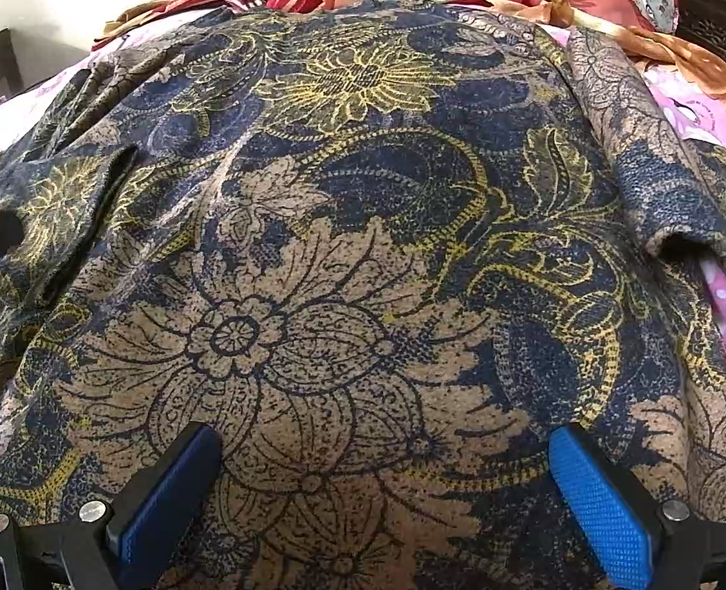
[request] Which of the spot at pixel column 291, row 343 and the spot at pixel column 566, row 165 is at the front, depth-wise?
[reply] The spot at pixel column 291, row 343.
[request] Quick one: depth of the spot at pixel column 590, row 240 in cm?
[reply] Approx. 13.3 cm.
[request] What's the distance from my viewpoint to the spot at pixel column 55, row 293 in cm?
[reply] Approx. 13.8 cm.
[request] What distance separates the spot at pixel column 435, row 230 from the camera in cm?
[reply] Approx. 13.9 cm.
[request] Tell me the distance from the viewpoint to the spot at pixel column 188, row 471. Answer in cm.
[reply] Approx. 8.3 cm.
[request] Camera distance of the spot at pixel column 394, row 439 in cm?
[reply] Approx. 10.0 cm.
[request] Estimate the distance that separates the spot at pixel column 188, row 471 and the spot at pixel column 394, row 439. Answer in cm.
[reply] Approx. 5.4 cm.
